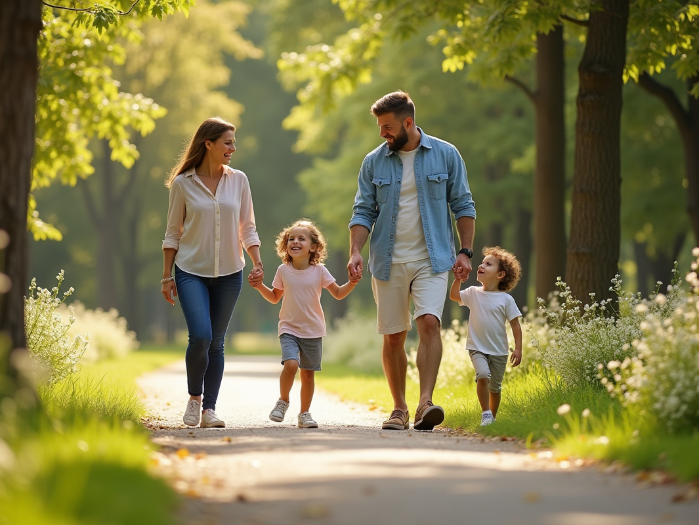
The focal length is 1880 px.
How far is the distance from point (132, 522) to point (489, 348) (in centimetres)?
844

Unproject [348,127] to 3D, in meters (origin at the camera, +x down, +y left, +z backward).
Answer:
(-4.15, 0.02, -57.88)

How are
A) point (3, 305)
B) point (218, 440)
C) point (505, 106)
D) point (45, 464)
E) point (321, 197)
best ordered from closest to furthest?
1. point (45, 464)
2. point (3, 305)
3. point (218, 440)
4. point (505, 106)
5. point (321, 197)

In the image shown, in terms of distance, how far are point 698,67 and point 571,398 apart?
361 inches

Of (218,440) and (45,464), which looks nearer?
(45,464)

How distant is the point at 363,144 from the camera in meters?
47.4

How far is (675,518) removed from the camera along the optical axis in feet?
25.3

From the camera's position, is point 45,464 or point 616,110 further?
point 616,110

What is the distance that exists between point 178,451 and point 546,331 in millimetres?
11522

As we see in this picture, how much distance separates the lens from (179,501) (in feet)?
26.4

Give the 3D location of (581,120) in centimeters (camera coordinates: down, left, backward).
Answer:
(-143, -234, -1895)

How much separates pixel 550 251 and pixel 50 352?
942 centimetres

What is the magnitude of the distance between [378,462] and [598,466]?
4.39ft

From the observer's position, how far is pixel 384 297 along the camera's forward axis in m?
15.4

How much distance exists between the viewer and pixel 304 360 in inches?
617

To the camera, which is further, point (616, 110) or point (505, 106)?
point (505, 106)

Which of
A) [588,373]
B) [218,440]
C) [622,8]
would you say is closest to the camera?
[218,440]

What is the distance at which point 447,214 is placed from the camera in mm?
15435

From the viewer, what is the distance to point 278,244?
1612cm

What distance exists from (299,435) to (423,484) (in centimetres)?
433

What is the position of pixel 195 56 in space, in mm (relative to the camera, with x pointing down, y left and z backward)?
(-7140, 5321, -65030)

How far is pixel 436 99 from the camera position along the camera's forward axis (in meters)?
44.0

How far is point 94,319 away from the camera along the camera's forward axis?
141 ft
